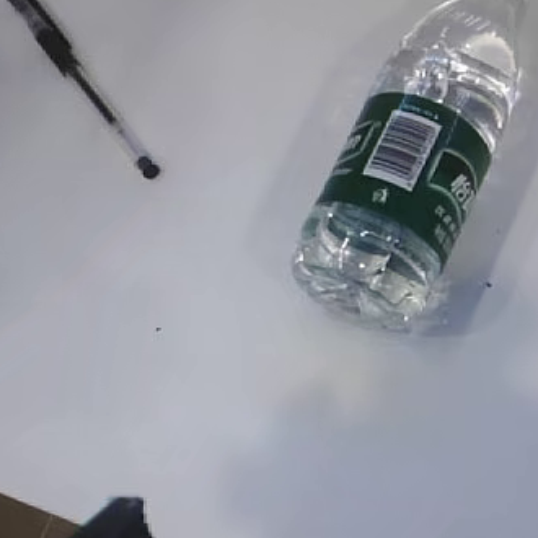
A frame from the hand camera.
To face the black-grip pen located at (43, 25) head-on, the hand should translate 0.162 metres left and 0.052 metres up.
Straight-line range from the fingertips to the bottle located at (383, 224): 0.202 metres.
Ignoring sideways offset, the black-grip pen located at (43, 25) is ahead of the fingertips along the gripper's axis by 0.376 metres.
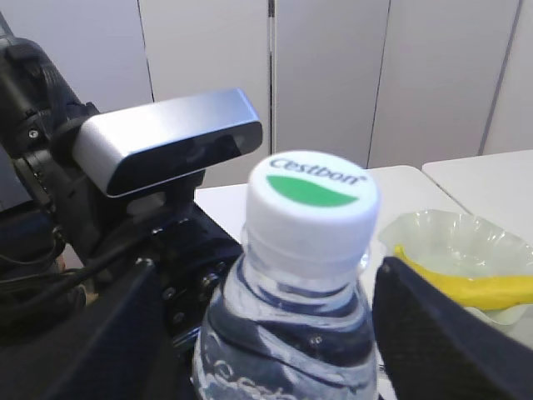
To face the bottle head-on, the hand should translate 0.006 metres right and 0.011 metres down.
